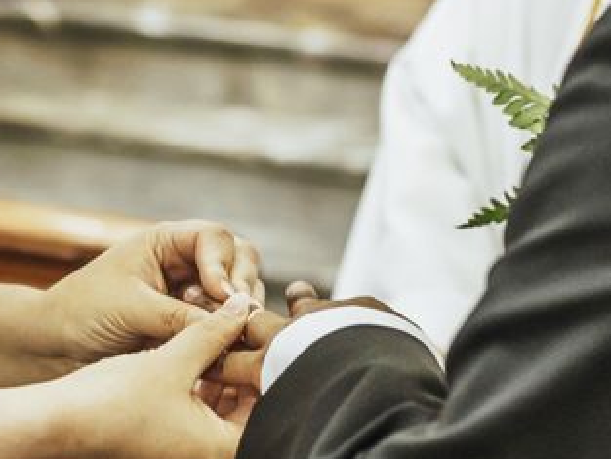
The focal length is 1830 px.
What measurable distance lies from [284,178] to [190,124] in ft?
1.38

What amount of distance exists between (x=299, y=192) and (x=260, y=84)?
2.03 ft

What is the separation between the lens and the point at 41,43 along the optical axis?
653cm

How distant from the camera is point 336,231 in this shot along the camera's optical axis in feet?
19.1

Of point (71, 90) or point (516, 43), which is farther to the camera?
point (71, 90)

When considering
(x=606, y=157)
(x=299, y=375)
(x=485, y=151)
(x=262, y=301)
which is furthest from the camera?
(x=485, y=151)

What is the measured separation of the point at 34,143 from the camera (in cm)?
621

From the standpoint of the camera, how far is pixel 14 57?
6.54m

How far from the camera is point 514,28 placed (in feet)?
11.2

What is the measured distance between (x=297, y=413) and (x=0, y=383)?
26.0 inches

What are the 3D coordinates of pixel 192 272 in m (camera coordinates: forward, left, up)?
(2.09, 0.13, -0.05)

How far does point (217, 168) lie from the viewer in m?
5.98

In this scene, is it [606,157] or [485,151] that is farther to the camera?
[485,151]

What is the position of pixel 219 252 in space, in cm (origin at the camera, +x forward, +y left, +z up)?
(204, 10, -3)

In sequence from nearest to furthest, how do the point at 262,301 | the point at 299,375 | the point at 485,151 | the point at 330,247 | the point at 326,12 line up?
the point at 299,375
the point at 262,301
the point at 485,151
the point at 330,247
the point at 326,12

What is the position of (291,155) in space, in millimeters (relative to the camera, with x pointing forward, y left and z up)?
(5885, 44, 238)

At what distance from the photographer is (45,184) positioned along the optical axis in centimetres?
609

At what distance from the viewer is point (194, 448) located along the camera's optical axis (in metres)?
1.75

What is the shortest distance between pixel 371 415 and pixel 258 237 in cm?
431

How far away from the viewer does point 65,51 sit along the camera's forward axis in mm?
6515

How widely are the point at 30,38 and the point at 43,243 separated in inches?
141

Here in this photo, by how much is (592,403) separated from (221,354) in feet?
2.13

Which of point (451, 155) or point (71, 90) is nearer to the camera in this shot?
point (451, 155)
